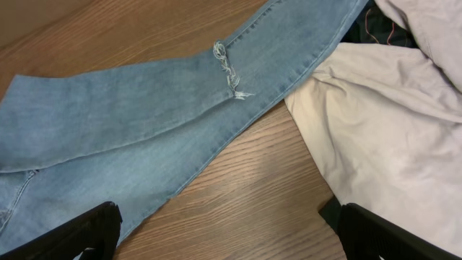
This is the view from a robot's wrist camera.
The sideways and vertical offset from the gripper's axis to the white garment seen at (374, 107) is 203 mm right and 38 mm down.
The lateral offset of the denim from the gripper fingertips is 205 mm left.
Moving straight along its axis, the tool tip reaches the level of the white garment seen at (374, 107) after 240 mm.
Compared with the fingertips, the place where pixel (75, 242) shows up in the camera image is lower.
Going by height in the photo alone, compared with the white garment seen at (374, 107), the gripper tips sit lower.
